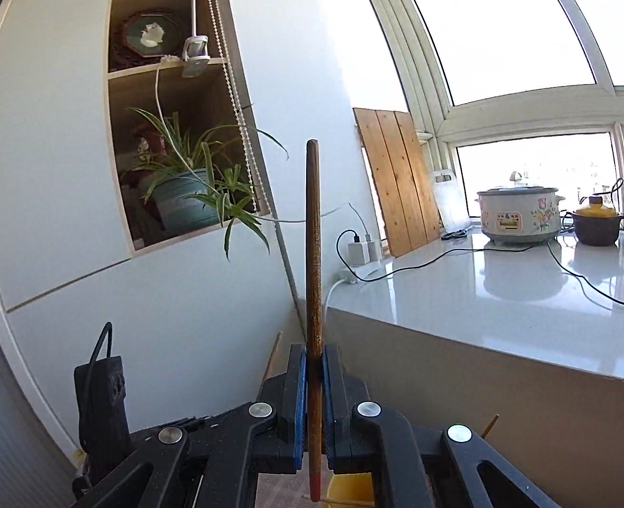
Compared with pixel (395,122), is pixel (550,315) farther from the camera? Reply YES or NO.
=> NO.
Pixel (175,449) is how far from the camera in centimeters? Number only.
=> 5.7
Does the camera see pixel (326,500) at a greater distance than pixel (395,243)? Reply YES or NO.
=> NO.
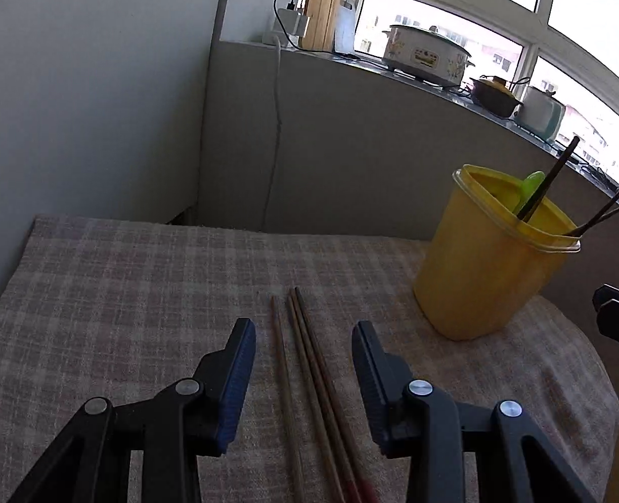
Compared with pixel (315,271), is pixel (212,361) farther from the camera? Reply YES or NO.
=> NO.
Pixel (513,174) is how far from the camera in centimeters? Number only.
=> 34.3
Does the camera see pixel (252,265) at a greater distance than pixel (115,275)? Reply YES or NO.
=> YES.
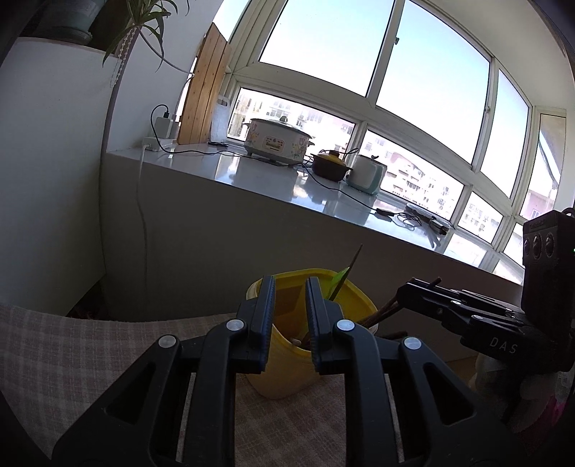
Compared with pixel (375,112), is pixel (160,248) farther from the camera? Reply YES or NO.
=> NO.
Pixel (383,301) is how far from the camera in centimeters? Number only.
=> 43.9
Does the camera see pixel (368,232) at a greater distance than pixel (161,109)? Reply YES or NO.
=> NO.
